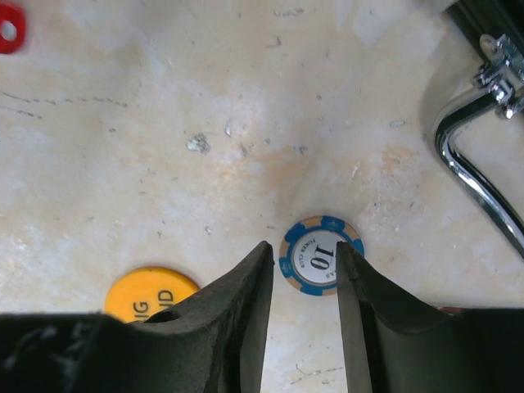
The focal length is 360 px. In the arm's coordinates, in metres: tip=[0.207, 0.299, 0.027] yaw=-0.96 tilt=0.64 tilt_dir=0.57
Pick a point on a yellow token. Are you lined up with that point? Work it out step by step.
Yellow token: at (150, 288)
Going straight down, the gripper lands at: (305, 236)
Offset right in the image ≈ -0.072 m
Offset up in the image ≈ -0.025 m
Image right, in the arm's axes = (cos(yaw), sin(yaw)) = (cos(-0.96), sin(-0.96)) = (0.574, -0.819)
Image up, in the arm's axes = (-sin(yaw), cos(yaw)) = (0.819, 0.574)
Move = offset right × image right + offset up × image up = -0.072 × (0.574, -0.819) + (-0.025) × (0.819, 0.574) = (-0.062, 0.045) m
Goal = tip + move = (0.207, 0.299) + (-0.062, 0.045) = (0.145, 0.344) m
Length of the move = √((-0.062)² + 0.045²) = 0.077 m
Lined up (within 0.02 m)? 0.077 ≥ 0.02, so no
